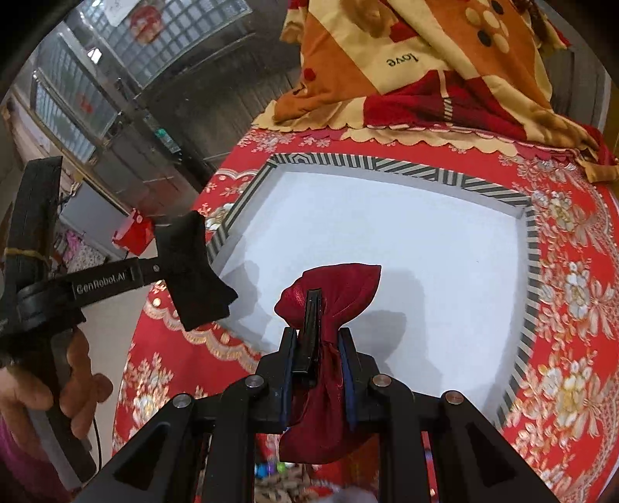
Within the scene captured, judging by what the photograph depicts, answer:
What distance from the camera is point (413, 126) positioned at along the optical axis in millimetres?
288

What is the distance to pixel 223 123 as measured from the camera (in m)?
0.76

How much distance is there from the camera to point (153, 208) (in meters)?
1.69

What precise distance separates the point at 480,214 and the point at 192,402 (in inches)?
10.99

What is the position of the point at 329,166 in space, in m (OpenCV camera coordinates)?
(0.022, -0.137, 0.280)

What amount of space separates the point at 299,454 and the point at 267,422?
1.07 inches

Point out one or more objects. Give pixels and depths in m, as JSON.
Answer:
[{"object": "red pouch", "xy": [333, 294], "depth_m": 0.132}, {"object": "big white tray", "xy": [387, 248], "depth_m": 0.223}]

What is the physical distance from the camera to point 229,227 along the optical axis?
28.5 centimetres

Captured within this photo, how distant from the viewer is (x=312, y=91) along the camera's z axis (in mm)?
367

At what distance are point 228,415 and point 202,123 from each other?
1.08 m

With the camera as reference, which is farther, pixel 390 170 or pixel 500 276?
pixel 390 170

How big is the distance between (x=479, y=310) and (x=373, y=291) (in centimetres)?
11.9

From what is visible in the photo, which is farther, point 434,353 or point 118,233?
point 118,233

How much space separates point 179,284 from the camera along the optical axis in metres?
0.17

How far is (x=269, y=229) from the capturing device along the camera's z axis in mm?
286

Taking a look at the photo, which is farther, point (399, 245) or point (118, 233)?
point (118, 233)

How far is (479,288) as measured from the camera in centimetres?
17.6

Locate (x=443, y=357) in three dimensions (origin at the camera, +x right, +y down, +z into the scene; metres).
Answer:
(0.107, 0.067, 0.165)
